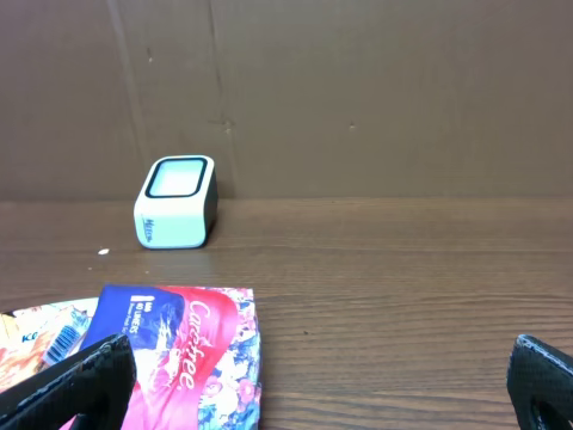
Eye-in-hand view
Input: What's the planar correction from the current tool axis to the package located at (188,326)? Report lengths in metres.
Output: Left by 0.093 metres / down by 0.115 metres
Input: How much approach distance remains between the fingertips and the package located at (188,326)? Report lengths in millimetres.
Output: 142 millimetres
